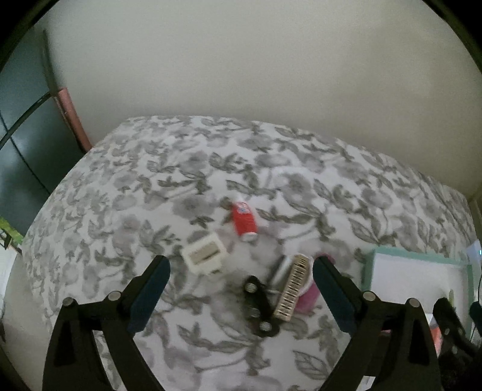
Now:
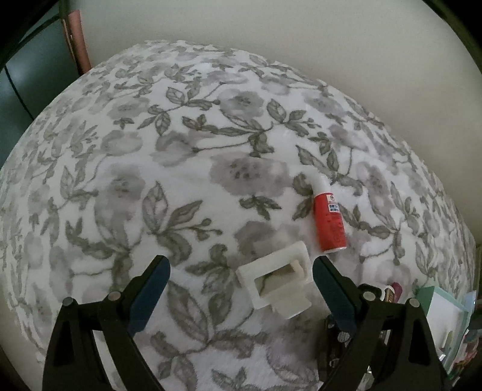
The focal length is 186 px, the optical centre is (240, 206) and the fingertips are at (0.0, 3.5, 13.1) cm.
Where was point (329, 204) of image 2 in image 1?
[239, 209]
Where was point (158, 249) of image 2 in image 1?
[147, 253]
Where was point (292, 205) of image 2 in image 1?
[220, 217]
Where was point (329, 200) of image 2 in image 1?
[240, 207]
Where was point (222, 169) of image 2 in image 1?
[178, 206]
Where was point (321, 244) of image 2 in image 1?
[238, 236]
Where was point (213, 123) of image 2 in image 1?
[175, 180]
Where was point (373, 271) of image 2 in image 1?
[295, 249]
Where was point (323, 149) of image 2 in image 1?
[246, 176]
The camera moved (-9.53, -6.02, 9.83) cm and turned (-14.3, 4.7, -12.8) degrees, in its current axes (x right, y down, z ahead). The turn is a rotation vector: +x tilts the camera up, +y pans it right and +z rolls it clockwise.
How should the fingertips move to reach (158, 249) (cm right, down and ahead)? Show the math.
Match in image 1: (147, 253)
Lens distortion: large, but it has little effect on this depth
With the camera's turn undone = (147, 253) rotated by (14.3, -4.7, 12.8) degrees = (126, 183)
Disparity in y = 183 - 249 = -66 px
Pixels from centre = 183 - 206 = -23 px
Depth = (focal length × move down - pixels from centre × move ahead) / disparity = (186 × (-6.02) - (-23) × 9.83) / (-66) = (-1119.72 - (-226.09)) / (-66) = -893.63 / (-66) = 13.5 cm
Right of the camera ≈ -6.5 cm
Down from the camera ≈ 3.4 cm
From the fingertips = (right, down, depth) - fingertips = (-6.5, 3.4, 13.5) - (0.0, 3.5, 13.1) = (-6.5, -0.1, 0.4) cm
Between the fingers? no
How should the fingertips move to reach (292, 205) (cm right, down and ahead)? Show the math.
Match in image 1: (220, 217)
Lens distortion: small
With the camera's turn undone = (220, 217) rotated by (14.3, -4.7, 12.8) degrees = (207, 164)
Disparity in x = 207 - 292 = -85 px
Pixels from centre = 207 - 240 = -33 px
Depth = (focal length × move right - pixels from centre × move ahead) / disparity = (186 × (-9.53) - (-33) × 9.83) / (-85) = (-1772.58 - (-324.39)) / (-85) = -1448.19 / (-85) = 17.0 cm
Right of the camera = (x - centre x) × depth / focal length = (292 - 240) × 17.0 / 186 = 4.8 cm
Down from the camera = (y - centre y) × depth / focal length = (205 - 206) × 17.0 / 186 = -0.1 cm
From the fingertips = (right, down, depth) - fingertips = (4.8, -0.1, 17.0) - (0.0, 3.5, 13.1) = (4.8, -3.6, 3.9) cm
Between the fingers? no
